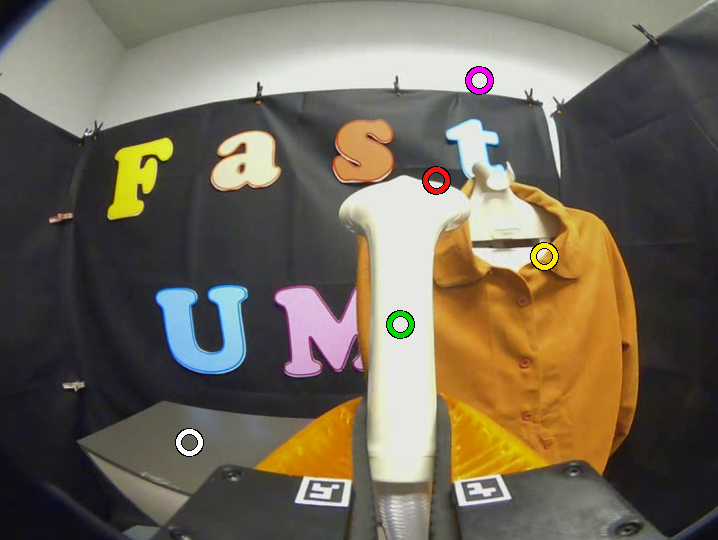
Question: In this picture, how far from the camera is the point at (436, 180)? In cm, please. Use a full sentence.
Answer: The point at (436, 180) appears at a camera distance of 97.8 centimeters.

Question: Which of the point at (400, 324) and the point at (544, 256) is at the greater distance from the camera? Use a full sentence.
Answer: Of the pair the point at (400, 324) and the point at (544, 256), the one farther out is the point at (544, 256).

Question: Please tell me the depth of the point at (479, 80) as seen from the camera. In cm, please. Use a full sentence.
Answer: The range from the camera to the point at (479, 80) is 104.8 centimeters.

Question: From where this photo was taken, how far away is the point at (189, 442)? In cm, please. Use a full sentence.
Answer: The z-distance from the camera to the point at (189, 442) is 42.5 centimeters.

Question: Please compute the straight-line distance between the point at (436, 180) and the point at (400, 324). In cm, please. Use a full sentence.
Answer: A straight line from the point at (436, 180) to the point at (400, 324) would be 94.8 centimeters long.

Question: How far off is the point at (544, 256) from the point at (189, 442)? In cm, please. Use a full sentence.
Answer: Measured point to point, the point at (189, 442) and the point at (544, 256) are 66.5 centimeters apart.

